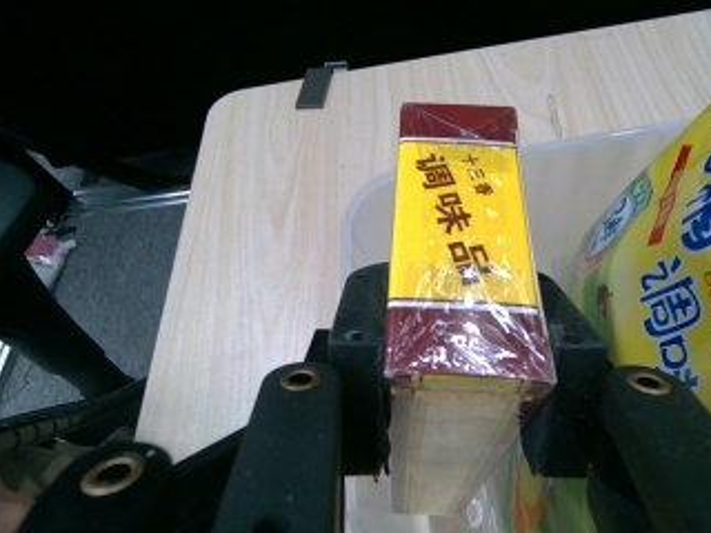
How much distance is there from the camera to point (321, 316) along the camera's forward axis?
0.270m

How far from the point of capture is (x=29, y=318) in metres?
0.407

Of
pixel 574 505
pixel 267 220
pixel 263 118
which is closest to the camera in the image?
pixel 574 505

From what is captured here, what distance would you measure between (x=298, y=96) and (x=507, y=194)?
12.42 inches

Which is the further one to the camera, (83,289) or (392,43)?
(83,289)

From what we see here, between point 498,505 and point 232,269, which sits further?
point 232,269

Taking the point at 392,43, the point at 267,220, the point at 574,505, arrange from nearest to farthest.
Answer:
the point at 574,505 < the point at 267,220 < the point at 392,43

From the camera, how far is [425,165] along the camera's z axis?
0.093 meters

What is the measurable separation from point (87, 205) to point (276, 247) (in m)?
1.174

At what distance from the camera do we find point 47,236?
123.6 cm

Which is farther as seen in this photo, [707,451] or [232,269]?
[232,269]

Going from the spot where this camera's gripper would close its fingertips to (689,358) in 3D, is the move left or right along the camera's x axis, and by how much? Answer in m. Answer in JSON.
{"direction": "right", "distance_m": 0.058}

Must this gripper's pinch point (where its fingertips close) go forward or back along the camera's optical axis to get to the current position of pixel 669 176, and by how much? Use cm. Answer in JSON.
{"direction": "forward", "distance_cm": 2.7}

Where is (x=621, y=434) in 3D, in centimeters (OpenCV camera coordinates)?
(3.5, 2.2, 6.1)

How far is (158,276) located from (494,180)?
1.148m

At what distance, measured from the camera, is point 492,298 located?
0.250ft

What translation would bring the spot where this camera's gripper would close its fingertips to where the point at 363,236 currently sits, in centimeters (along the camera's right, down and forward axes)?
(-1.5, -2.1, 8.1)

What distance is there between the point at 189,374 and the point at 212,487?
0.217 metres

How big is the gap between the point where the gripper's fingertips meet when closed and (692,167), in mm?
87

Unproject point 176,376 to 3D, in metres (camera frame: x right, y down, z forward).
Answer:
(-0.097, 0.060, 0.271)

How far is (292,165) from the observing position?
33.8cm

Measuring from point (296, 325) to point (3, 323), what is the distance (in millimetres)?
274

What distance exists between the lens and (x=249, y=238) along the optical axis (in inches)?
12.27

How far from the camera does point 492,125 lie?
9.9 centimetres

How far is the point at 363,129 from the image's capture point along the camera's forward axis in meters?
0.341

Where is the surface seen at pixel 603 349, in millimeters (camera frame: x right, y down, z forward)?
(39, 13, 72)
